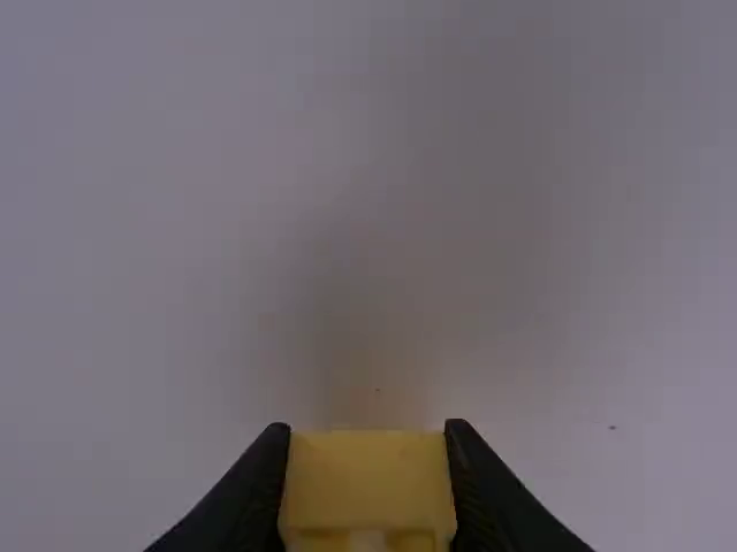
The distance from the camera to the yellow block @ (x=369, y=482) is 8.1 centimetres.
The distance from the camera to the surface at (x=196, y=365) is 12.2 centimetres.
From the camera's viewpoint, the closer of the surface at (x=124, y=227) and the surface at (x=59, y=498) is the surface at (x=124, y=227).
Along the camera's viewing axis, the surface at (x=261, y=163) is 10.1 centimetres out.
Measured from the camera, the surface at (x=475, y=52) is 9.0 centimetres away.
In this image, the depth of the surface at (x=263, y=78) is roughly 9.5 centimetres.
The image puts the surface at (x=40, y=68) at a depth of 9.7 centimetres.
The distance from the yellow block @ (x=369, y=482) to the surface at (x=196, y=365) is 6.3 centimetres.
